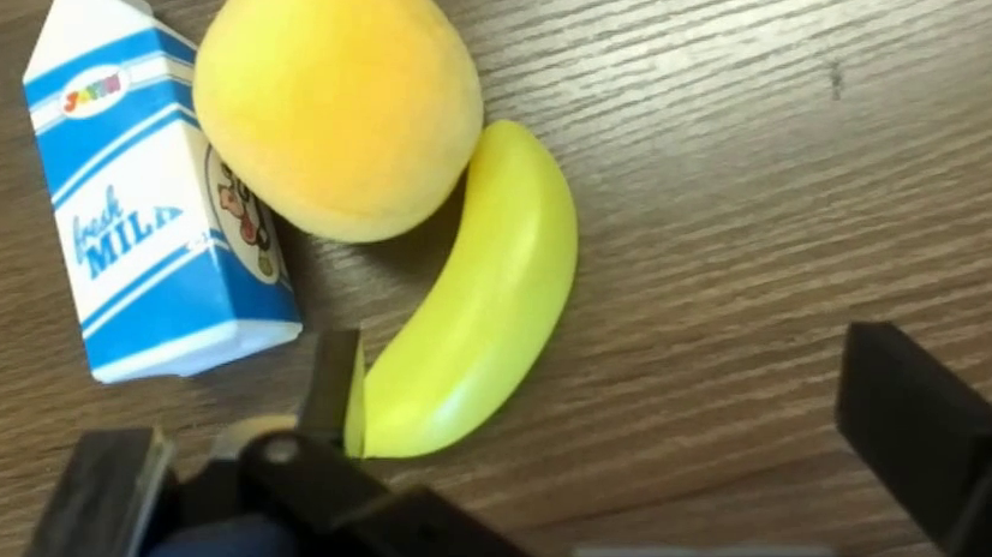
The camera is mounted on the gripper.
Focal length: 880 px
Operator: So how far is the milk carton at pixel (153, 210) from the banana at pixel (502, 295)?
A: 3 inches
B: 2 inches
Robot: A
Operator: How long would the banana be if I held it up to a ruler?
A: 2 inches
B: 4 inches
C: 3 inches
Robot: C
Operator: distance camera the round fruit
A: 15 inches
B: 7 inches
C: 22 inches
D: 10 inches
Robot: B
